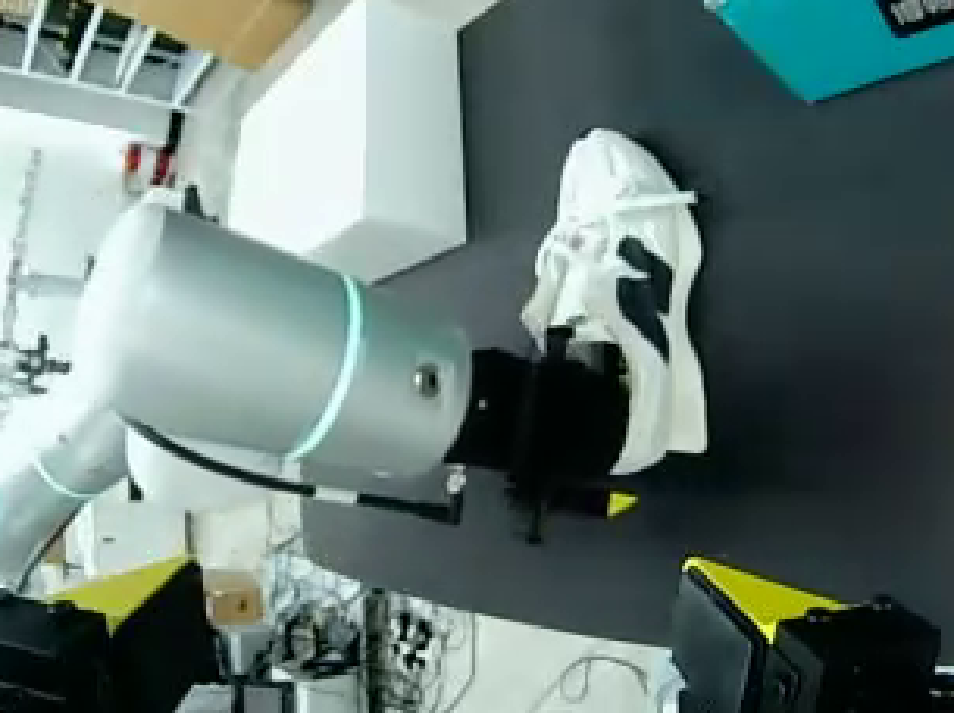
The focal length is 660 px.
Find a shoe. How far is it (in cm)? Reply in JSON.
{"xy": [617, 257], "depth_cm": 48.2}
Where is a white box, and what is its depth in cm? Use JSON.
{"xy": [348, 176], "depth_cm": 67.5}
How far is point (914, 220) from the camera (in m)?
0.36
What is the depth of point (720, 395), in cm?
47.8
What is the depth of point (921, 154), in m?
0.36
